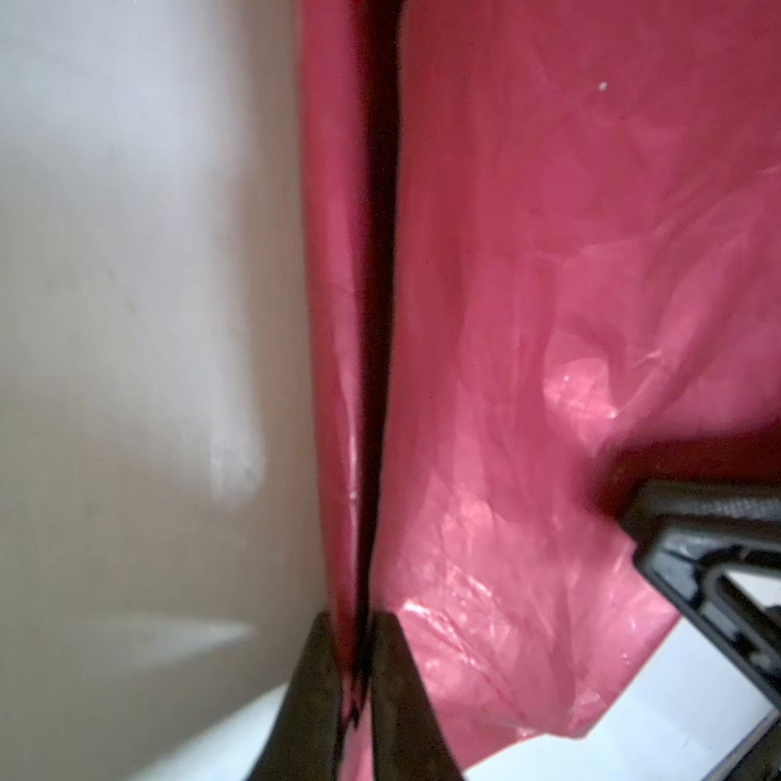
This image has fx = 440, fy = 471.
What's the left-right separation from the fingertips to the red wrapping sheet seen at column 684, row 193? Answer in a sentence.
For the fingers to line up with the red wrapping sheet seen at column 684, row 193, the hand should shift 0.06 m right.
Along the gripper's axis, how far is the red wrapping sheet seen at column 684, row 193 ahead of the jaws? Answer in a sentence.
Along where the gripper points, the separation between its tips and the red wrapping sheet seen at column 684, row 193 is 0.03 m.
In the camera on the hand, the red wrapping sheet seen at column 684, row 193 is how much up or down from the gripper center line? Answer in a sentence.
Relative to where the jaws point in the wrist view, the red wrapping sheet seen at column 684, row 193 is 0.08 m up.
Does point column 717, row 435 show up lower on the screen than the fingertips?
No.
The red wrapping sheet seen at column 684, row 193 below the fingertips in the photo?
No.
